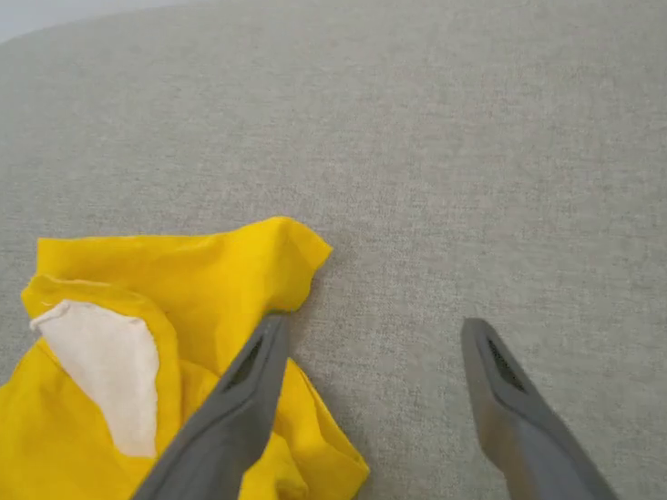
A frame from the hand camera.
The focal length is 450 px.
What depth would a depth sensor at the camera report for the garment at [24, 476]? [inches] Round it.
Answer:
7
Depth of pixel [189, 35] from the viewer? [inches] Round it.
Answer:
15
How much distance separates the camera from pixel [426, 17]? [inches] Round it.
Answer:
12
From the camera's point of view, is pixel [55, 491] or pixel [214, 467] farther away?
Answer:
pixel [55, 491]
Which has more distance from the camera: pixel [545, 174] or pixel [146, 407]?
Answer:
pixel [545, 174]
